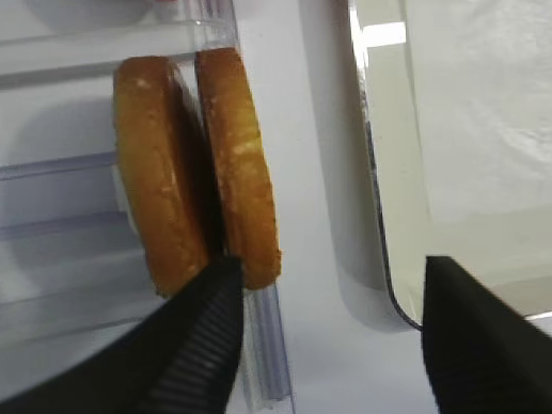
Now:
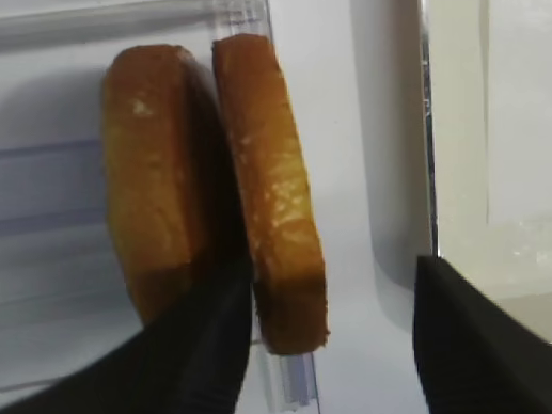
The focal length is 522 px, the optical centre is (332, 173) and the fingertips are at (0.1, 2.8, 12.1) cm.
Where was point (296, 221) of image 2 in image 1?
[250, 154]
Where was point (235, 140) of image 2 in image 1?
[208, 102]
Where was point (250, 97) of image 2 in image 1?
[220, 73]
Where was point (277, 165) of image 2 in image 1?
[237, 116]
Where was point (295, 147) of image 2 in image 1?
[250, 106]
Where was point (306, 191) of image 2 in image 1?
[259, 135]
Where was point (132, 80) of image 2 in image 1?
[137, 67]
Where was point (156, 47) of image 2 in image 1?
[153, 56]
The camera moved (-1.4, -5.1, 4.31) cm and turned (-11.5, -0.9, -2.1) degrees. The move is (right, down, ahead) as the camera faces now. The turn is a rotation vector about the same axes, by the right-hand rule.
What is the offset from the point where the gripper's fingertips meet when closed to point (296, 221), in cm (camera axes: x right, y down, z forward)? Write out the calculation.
Match in image 1: (250, 154)
Lens distortion: small
With the camera's turn undone = (250, 154) rotated by (11.5, 0.9, 2.1) degrees = (259, 44)
Shift in y = 44 - 221 = -177 px
Pixels from centre = 44 - 173 = -129 px
Depth = (focal length * move down - pixels from centre * move ahead) / shift = (522 * (-5.1) - (-129) * 4.31) / (-177) = (-2662.2 - (-555.99)) / (-177) = -2106.21 / (-177) = 11.9 cm
Right of the camera = (x - centre x) * depth / focal length = (296 - 332) * 11.9 / 522 = -0.8 cm
Down from the camera = (y - centre y) * depth / focal length = (221 - 173) * 11.9 / 522 = 1.1 cm
From the fingertips = (right, down, depth) - fingertips = (-0.8, 1.1, 11.9) - (0.1, 2.8, 12.1) = (-0.9, -1.7, -0.2) cm
Between the fingers? maybe
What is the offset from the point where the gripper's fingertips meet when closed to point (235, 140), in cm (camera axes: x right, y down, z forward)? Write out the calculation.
Match in image 1: (208, 102)
Lens distortion: small
With the camera's turn undone = (208, 102) rotated by (11.5, 0.9, 2.1) degrees = (215, -13)
Shift in y = -13 - 140 = -153 px
Pixels from centre = -13 - 173 = -186 px
Depth = (focal length * move down - pixels from centre * move ahead) / shift = (522 * (-5.1) - (-186) * 4.31) / (-153) = (-2662.2 - (-801.66)) / (-153) = -1860.54 / (-153) = 12.2 cm
Right of the camera = (x - centre x) * depth / focal length = (235 - 332) * 12.2 / 522 = -2.3 cm
Down from the camera = (y - centre y) * depth / focal length = (140 - 173) * 12.2 / 522 = -0.8 cm
From the fingertips = (right, down, depth) - fingertips = (-2.3, -0.8, 12.2) - (0.1, 2.8, 12.1) = (-2.4, -3.6, 0.1) cm
Between the fingers? no
